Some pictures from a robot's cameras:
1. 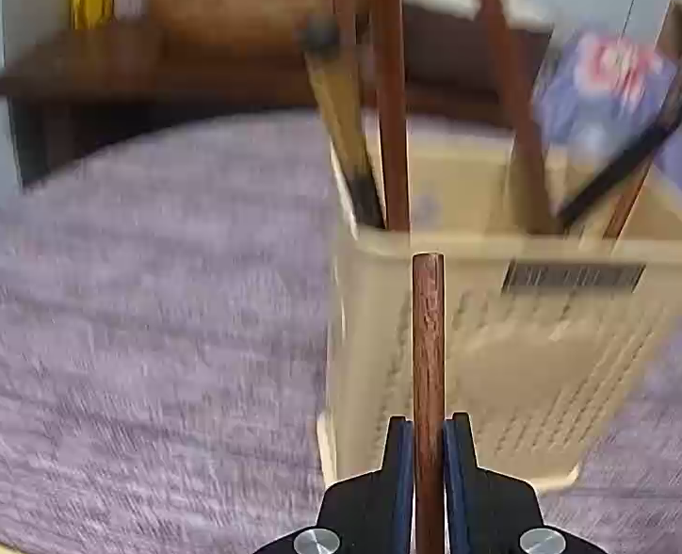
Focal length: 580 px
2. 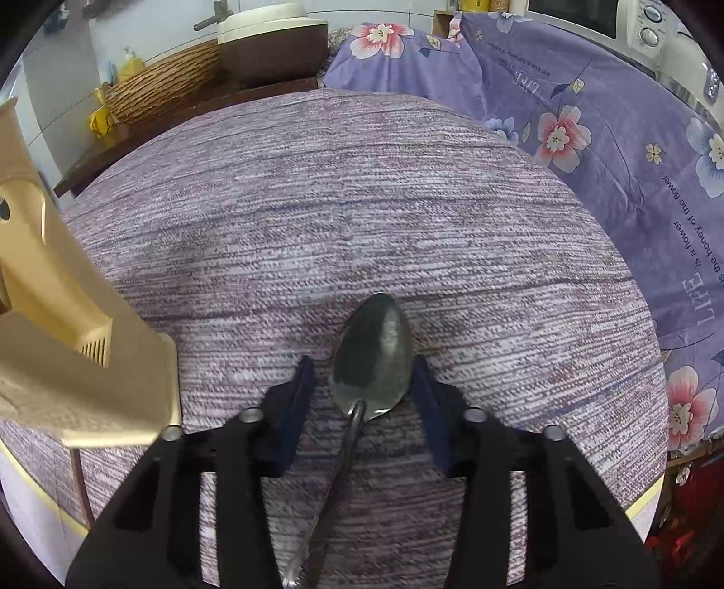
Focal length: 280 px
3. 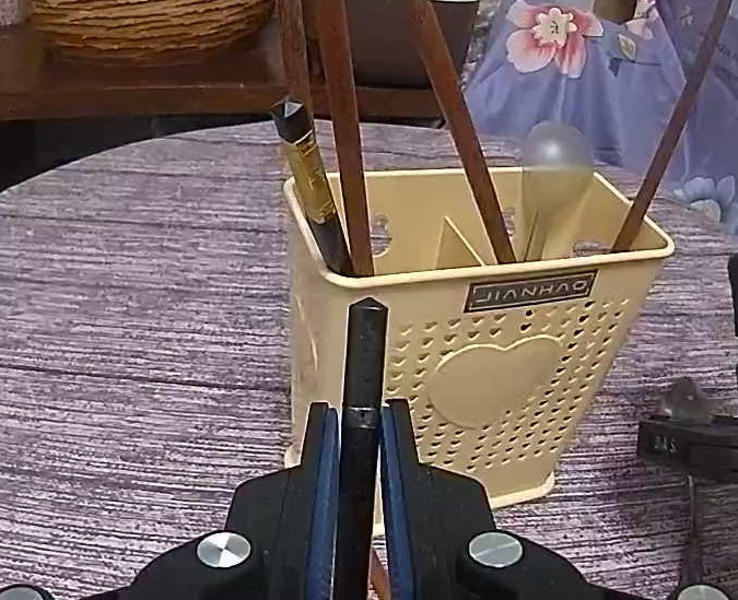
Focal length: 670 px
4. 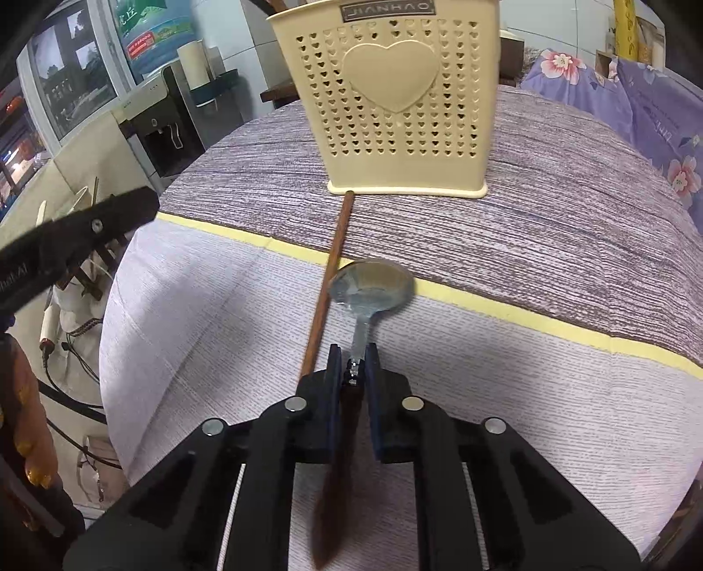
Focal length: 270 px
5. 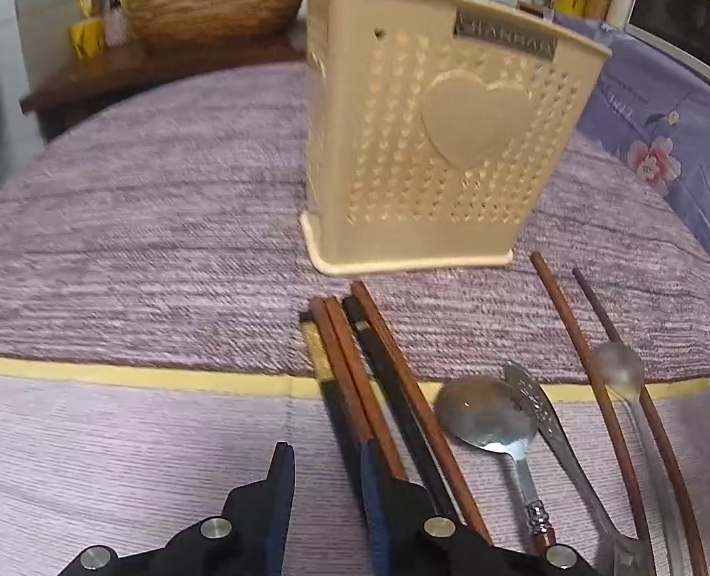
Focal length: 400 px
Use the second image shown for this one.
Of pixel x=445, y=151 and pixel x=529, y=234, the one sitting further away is pixel x=445, y=151.
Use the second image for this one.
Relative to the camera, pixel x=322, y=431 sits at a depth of 0.11 m.
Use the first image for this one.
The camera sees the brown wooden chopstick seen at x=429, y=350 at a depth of 0.12 m.
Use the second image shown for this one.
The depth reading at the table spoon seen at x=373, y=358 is 0.12 m.
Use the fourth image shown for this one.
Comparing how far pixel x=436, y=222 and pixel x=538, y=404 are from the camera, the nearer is pixel x=538, y=404.
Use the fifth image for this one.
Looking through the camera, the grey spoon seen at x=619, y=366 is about 0.20 m away.
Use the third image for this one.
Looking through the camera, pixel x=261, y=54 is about 0.88 m away.
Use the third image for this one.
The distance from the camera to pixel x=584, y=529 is 0.32 m.
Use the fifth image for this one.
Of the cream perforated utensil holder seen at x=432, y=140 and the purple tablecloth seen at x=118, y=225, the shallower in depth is the cream perforated utensil holder.
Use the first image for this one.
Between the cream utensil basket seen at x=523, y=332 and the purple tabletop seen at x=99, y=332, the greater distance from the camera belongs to the purple tabletop.
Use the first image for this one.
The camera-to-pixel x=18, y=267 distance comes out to 0.38 m.
